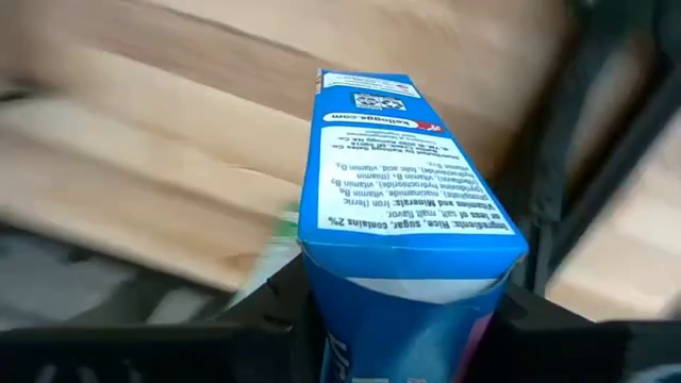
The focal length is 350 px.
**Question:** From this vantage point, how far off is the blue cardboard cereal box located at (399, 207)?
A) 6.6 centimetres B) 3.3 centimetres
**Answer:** A)

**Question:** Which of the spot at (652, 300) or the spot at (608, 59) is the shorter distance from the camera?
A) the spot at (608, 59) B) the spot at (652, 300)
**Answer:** A)

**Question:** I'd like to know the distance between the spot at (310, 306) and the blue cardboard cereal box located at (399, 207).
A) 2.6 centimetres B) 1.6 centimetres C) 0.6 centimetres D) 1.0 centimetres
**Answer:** A)

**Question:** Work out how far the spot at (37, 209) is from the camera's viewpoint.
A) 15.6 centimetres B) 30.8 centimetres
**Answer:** B)

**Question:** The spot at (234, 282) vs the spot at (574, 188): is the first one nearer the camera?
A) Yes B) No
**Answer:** B)

